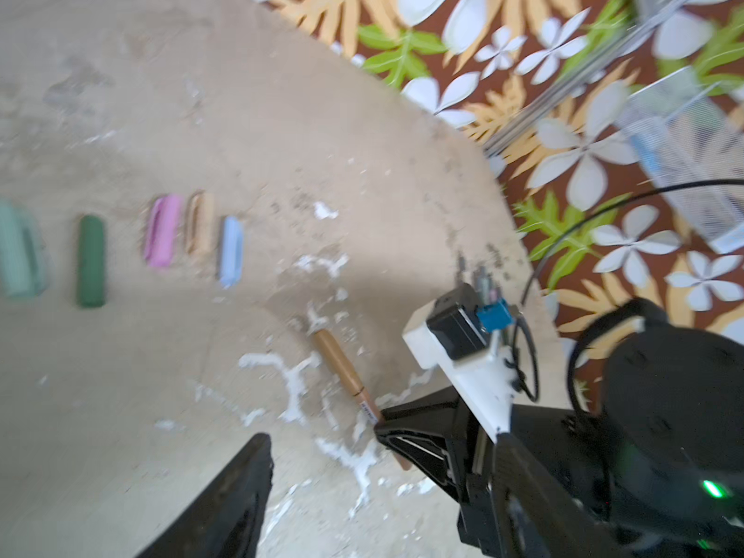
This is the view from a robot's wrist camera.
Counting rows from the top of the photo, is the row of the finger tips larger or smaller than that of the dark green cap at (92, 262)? The row number is larger for the finger tips.
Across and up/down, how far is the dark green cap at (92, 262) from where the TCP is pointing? Slide 0.183 meters left and 0.005 meters up.
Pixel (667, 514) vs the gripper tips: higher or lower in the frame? Pixel (667, 514) is lower in the frame.
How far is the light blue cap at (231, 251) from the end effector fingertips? It's 0.225 meters.
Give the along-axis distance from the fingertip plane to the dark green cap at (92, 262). 0.123 meters forward.
